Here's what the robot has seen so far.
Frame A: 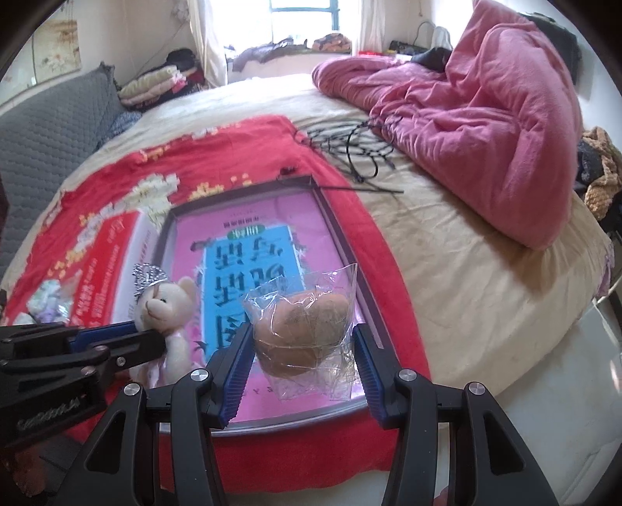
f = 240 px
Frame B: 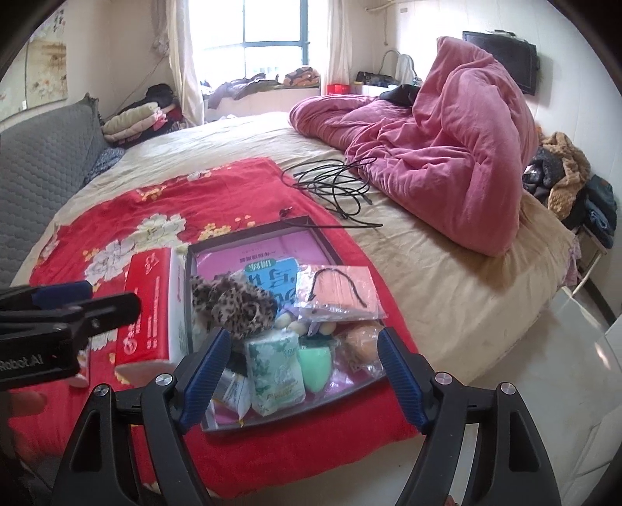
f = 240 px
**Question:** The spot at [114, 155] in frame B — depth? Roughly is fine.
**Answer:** 1.10 m

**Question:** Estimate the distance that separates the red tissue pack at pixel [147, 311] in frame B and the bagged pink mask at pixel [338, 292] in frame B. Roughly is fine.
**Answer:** 0.22 m

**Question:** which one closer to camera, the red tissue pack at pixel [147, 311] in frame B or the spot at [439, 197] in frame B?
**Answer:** the red tissue pack at pixel [147, 311] in frame B

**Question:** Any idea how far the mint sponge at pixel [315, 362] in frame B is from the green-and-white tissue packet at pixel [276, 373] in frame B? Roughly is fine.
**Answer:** 0.05 m

